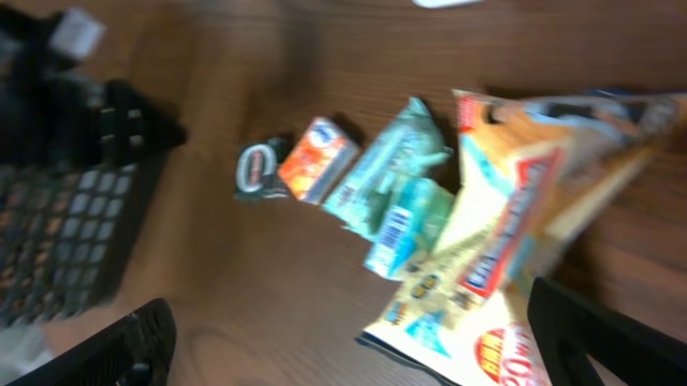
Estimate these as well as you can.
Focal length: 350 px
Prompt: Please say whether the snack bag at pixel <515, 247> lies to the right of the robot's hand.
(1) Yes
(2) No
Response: 1

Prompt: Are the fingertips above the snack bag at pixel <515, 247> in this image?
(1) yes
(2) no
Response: 2

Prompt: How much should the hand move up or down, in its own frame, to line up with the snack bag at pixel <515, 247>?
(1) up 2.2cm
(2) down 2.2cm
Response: 2

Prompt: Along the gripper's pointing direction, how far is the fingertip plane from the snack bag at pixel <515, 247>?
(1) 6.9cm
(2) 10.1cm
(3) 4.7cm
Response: 1

